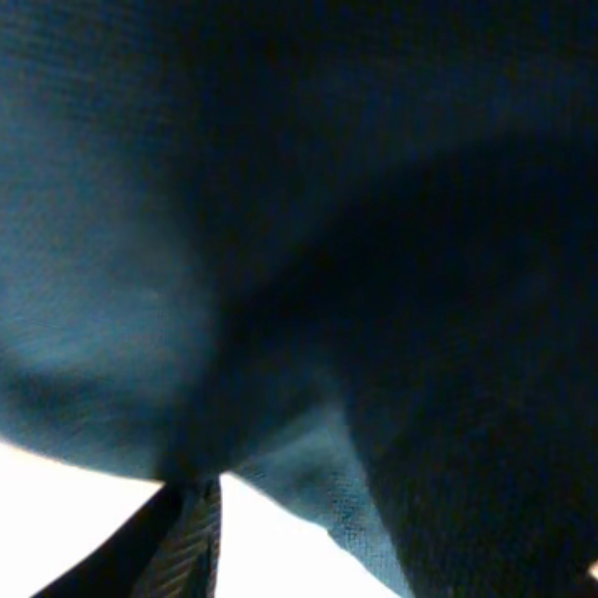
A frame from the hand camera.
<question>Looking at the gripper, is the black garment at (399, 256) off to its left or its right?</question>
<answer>right</answer>
